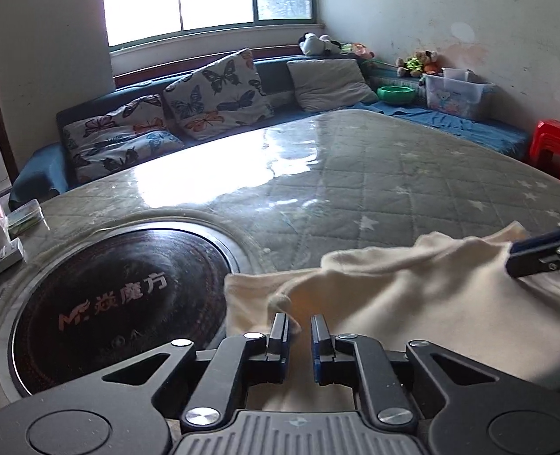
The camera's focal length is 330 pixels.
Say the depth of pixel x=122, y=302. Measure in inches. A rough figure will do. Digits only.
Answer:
10
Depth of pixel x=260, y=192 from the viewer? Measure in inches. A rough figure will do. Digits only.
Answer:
16
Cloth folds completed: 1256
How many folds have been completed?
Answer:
1256 cloth folds have been completed.
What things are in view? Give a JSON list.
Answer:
["black gripper", "beige cloth", "grey table", "round dark disc", "blue sofa", "cushions", "stuffed toys", "green bowl", "clear plastic bin", "window"]
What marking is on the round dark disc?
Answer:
Reddish lettering with Chinese characters
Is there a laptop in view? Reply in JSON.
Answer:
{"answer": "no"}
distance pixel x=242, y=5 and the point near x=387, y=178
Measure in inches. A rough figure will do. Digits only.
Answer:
114
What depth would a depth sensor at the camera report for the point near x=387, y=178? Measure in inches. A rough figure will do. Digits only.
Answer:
16
